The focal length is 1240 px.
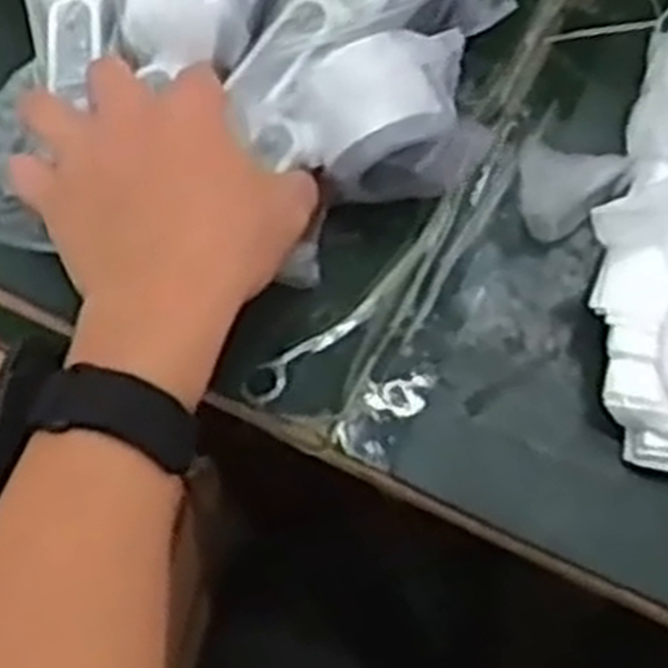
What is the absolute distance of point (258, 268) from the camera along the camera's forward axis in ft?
1.596

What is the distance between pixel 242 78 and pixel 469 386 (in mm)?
166

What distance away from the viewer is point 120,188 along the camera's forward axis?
46.8 centimetres

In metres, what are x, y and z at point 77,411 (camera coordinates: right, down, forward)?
(-0.088, 0.026, 0.428)

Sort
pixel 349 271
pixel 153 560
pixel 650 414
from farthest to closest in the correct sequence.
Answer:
pixel 349 271 → pixel 650 414 → pixel 153 560

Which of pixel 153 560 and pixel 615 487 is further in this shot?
pixel 615 487

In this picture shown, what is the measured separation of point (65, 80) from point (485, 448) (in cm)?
23.8

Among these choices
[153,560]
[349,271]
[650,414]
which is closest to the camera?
[153,560]

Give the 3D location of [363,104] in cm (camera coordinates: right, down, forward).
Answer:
(1.3, -9.8, 52.3)

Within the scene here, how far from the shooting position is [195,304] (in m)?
0.456

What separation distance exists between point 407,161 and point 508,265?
0.069m

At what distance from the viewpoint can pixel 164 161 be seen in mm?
464

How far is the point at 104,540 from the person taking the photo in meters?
0.416

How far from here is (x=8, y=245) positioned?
0.557 meters

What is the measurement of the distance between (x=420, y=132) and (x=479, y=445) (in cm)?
13.7

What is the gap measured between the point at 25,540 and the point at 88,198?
138mm

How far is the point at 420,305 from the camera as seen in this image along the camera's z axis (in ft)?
1.789

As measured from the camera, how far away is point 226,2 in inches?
20.27

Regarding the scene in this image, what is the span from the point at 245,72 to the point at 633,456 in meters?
0.234

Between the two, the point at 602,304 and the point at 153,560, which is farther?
the point at 602,304

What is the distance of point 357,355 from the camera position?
1.771ft

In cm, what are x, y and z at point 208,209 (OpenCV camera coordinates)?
(-4.7, -4.6, 46.2)
